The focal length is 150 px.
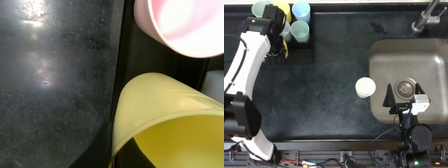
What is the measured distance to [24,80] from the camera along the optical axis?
182 mm

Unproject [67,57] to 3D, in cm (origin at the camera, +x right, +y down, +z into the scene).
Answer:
(-5.3, -3.2, 17.9)

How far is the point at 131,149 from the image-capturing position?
0.071 metres

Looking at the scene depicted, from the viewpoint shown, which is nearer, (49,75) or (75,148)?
(49,75)

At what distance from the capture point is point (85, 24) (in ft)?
0.555

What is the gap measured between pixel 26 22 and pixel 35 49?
0.098 feet

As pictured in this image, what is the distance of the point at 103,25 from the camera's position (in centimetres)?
17.2

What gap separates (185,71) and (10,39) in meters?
0.215

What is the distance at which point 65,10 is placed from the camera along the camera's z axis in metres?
0.162

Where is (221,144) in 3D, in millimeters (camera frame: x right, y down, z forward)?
(76, 42, 107)

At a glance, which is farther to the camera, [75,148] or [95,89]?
[75,148]

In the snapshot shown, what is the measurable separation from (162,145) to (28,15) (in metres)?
0.186

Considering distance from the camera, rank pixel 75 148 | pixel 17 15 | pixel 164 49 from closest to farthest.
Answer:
pixel 17 15 → pixel 164 49 → pixel 75 148

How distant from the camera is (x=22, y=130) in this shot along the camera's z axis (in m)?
0.205

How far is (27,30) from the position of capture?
16.5 cm

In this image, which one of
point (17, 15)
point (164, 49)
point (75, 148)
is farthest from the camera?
point (75, 148)

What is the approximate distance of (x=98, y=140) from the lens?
7.9cm

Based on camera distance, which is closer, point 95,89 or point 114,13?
point 114,13

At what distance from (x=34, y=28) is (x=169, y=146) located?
0.181 m

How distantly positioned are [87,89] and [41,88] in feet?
0.190

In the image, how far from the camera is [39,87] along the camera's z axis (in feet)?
0.614

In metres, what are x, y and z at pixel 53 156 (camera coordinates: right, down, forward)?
(-0.089, 0.110, 0.225)

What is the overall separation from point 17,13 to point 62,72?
78 millimetres
